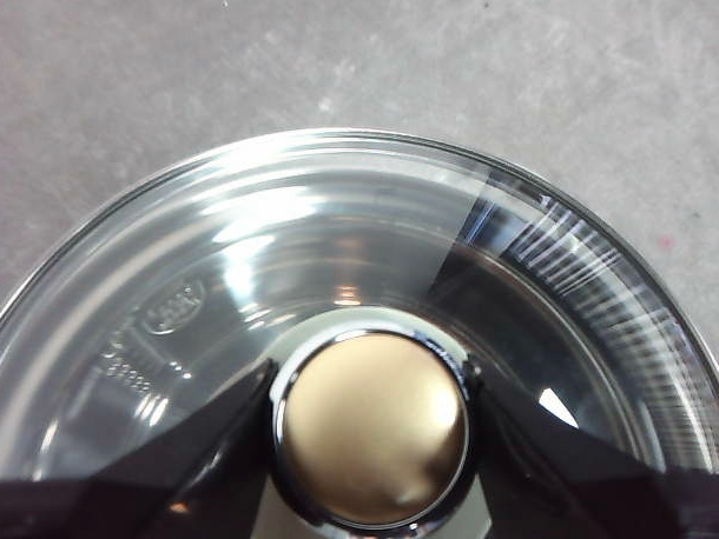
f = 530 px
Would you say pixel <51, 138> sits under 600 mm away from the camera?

Yes

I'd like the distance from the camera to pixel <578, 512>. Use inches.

2.8 in

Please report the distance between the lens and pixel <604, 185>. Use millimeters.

386 mm

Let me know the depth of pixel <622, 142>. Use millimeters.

403 mm

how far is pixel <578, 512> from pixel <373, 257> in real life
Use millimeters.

141 mm

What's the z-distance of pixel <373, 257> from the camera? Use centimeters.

20.6 cm

